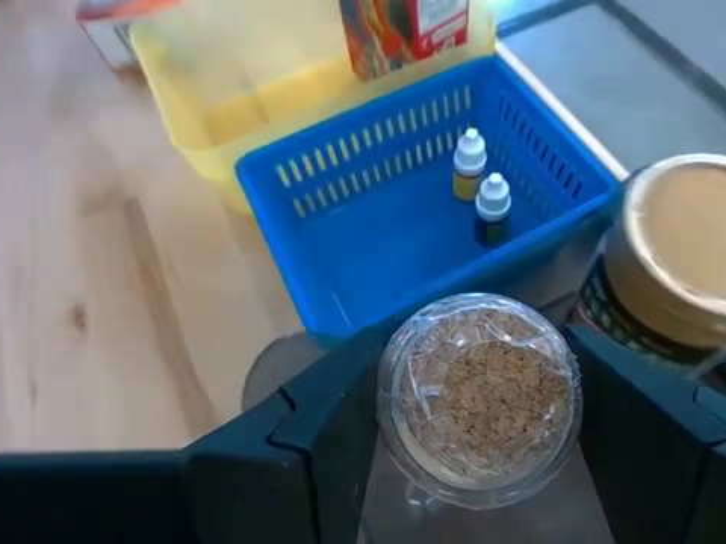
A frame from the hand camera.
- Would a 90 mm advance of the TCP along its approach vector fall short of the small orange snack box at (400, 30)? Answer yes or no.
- yes
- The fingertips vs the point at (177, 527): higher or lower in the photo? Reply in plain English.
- The fingertips are higher in the photo.
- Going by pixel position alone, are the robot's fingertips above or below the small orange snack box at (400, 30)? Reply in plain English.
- The robot's fingertips appear below the small orange snack box at (400, 30) in the photo.
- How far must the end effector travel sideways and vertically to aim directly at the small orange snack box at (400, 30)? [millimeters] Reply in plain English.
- Approximately 31 mm left and 84 mm up.
